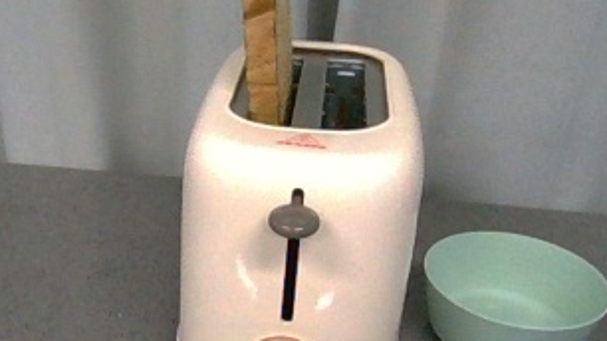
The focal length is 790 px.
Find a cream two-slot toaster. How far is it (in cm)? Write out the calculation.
Location: (300, 209)
Edges: (184, 210), (412, 234)
Span in pixels = sqrt((412 - 184)^2 + (234 - 210)^2) = 229 px
Physical span: about 11.8 cm
Distance = focal length * physical span / span in pixels = 790 * 11.8 / 229 = 40.7 cm
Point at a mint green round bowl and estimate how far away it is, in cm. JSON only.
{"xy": [516, 304], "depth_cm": 56.2}
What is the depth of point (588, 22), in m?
0.616
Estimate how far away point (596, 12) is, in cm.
61.2
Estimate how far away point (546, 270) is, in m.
0.555
